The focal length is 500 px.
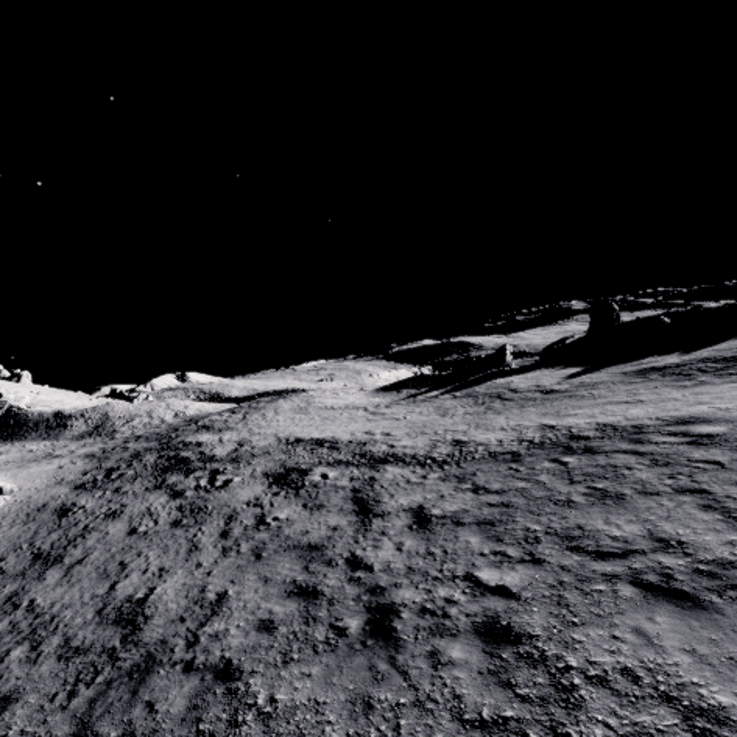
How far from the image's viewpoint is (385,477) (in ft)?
55.2

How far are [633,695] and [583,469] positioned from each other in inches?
327

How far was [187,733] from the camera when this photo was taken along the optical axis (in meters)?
6.84

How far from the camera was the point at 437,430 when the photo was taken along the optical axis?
23.8 m

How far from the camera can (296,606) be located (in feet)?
31.0

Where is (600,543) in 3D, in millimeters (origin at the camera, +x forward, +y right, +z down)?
(8804, 4114, 3084)

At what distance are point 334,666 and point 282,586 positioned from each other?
3323mm

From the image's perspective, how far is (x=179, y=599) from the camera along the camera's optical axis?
11256mm

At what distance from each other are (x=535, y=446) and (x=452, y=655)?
11229mm

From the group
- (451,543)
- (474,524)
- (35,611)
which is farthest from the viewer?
(35,611)

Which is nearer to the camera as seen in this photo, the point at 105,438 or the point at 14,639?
the point at 14,639

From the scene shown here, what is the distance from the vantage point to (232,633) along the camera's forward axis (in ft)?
30.1

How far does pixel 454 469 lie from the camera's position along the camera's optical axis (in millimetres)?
16220

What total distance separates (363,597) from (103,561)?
946cm

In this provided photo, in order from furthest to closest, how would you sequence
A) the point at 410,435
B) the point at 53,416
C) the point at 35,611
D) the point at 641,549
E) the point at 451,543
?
1. the point at 53,416
2. the point at 410,435
3. the point at 35,611
4. the point at 451,543
5. the point at 641,549

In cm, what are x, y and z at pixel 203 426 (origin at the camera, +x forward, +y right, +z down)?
(3551, -1136, 401)

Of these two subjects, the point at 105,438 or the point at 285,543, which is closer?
the point at 285,543

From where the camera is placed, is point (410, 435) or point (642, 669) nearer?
point (642, 669)

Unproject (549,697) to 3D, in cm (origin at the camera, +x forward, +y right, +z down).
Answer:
(566, 202, 364)

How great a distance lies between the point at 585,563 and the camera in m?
8.26

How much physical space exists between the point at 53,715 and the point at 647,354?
41.6 m

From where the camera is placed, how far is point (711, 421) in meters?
15.0

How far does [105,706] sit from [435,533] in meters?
6.47
